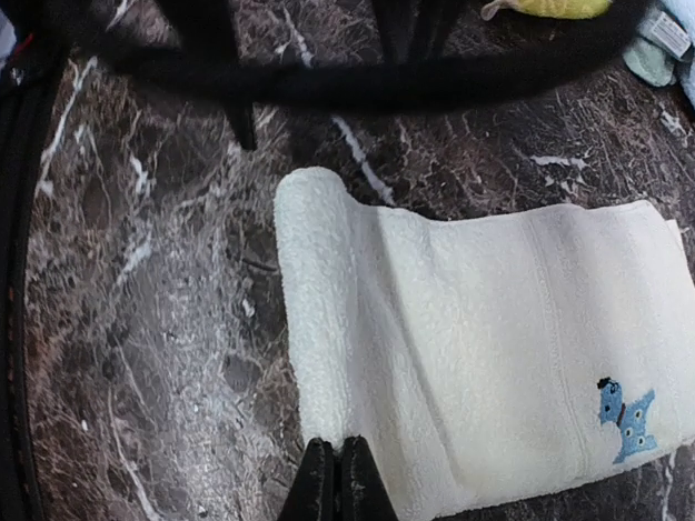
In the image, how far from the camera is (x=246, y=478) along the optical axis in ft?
0.463

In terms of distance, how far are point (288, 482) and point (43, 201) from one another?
0.211m

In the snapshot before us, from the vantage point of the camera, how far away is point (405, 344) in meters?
0.142

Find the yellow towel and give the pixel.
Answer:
[546,2]

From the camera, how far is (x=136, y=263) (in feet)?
0.555

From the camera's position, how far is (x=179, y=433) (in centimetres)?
14.6

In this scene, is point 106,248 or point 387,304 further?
point 106,248

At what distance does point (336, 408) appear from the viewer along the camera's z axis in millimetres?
91

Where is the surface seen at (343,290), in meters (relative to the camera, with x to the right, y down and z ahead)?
(-0.001, 0.008, 0.107)

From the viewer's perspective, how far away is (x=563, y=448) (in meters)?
0.132

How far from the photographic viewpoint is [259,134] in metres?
0.192

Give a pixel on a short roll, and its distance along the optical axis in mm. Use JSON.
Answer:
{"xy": [313, 293], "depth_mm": 103}

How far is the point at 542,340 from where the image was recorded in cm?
15.2

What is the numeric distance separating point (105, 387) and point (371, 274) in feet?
0.449

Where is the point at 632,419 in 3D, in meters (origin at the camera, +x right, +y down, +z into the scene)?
(0.135, 0.075, 0.135)

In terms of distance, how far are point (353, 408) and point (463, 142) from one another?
15.5 centimetres

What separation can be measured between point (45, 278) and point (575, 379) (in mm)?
275

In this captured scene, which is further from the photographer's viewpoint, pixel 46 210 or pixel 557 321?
pixel 46 210

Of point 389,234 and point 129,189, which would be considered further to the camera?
point 129,189
